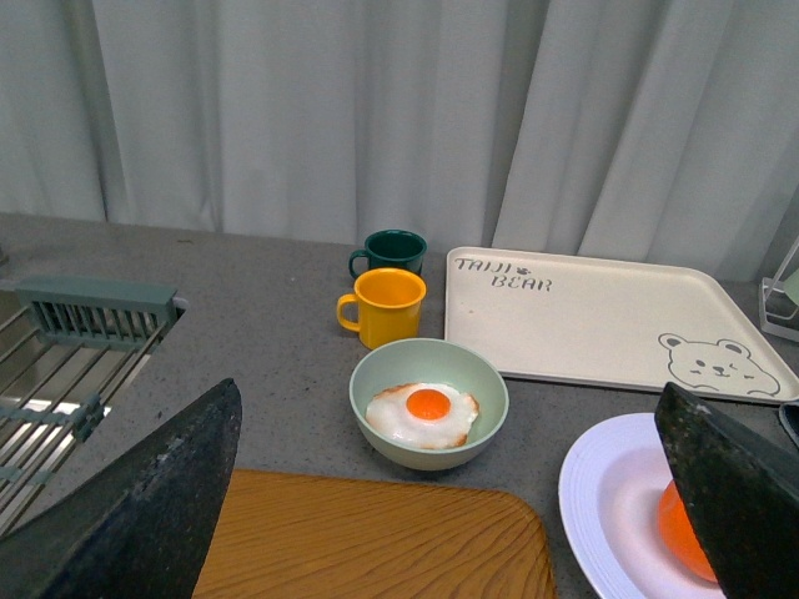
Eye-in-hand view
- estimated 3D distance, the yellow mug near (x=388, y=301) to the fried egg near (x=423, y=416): 16.4 cm.
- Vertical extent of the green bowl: 5.5 cm.
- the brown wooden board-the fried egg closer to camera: The brown wooden board.
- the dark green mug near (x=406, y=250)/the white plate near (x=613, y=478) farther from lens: The dark green mug.
